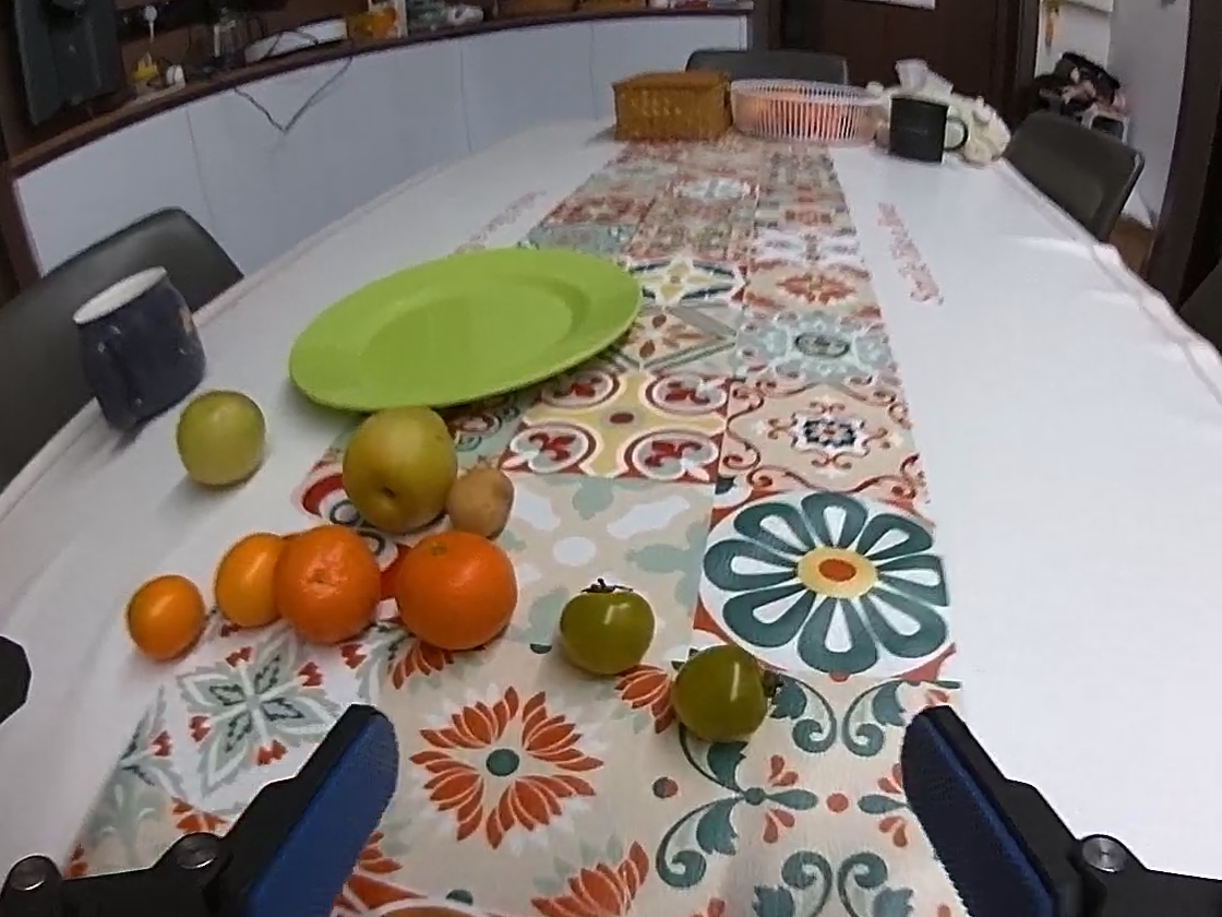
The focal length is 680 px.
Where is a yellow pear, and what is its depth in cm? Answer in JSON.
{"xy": [400, 467], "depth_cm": 24.2}
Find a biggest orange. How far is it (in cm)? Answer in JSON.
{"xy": [455, 587], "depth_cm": 20.4}
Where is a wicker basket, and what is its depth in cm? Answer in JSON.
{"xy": [673, 107], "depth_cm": 85.7}
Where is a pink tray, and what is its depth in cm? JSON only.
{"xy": [810, 110], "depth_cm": 83.8}
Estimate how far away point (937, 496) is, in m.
0.271
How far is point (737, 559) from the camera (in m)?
0.249
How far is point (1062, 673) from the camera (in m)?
0.200
